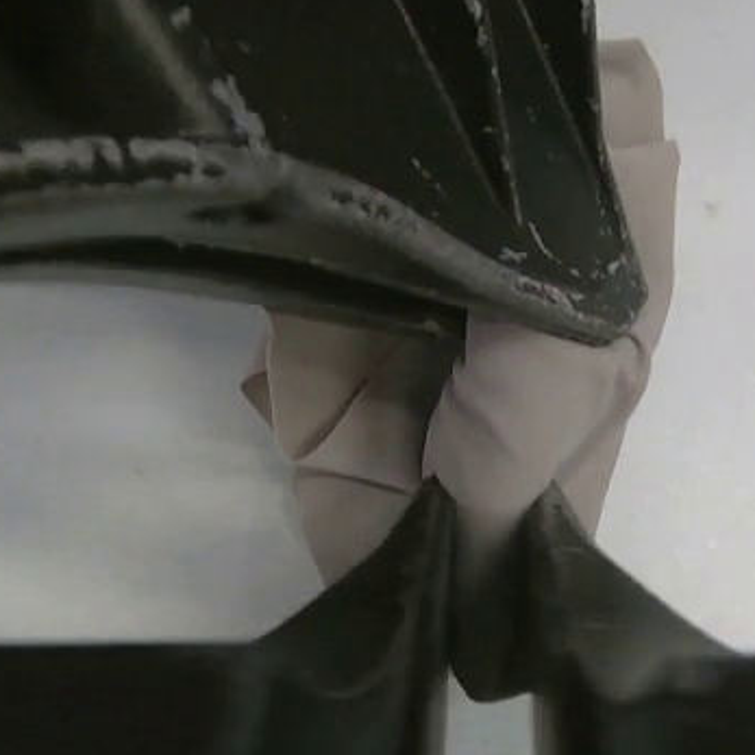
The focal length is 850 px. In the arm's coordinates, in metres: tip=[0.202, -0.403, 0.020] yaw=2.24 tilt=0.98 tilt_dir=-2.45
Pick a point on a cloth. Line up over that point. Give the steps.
Cloth: pixel (503, 414)
Spot straight below the gripper: (488, 499)
Gap right in the image ≈ 0.004 m
Gap up in the image ≈ 0.013 m
Image right, in the arm's axes = (cos(yaw), sin(yaw)) = (cos(2.24), sin(2.24)) = (-0.620, 0.784)
Image up, in the arm's axes = (-sin(yaw), cos(yaw)) = (-0.784, -0.620)
Move = gap right × image right + gap up × image up = 0.004 × (-0.620, 0.784) + 0.013 × (-0.784, -0.620) = (-0.013, -0.005) m
Target = tip + move = (0.202, -0.403) + (-0.013, -0.005) = (0.189, -0.408) m
Distance to move = √((-0.013)² + (-0.005)²) = 0.014 m
Lined up before the move (within 0.02 m)? 0.014 < 0.02, so yes
